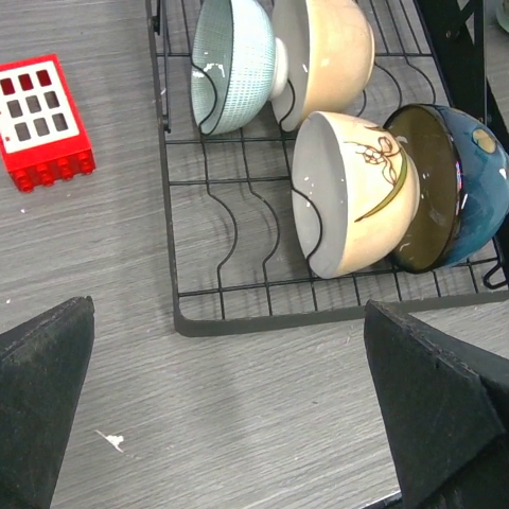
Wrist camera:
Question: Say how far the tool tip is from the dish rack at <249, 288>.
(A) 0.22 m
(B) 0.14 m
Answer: A

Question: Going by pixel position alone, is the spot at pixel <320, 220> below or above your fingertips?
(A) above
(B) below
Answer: A

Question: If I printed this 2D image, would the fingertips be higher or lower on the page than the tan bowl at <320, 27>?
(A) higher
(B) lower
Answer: B

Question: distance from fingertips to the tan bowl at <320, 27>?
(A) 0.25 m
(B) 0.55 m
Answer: A

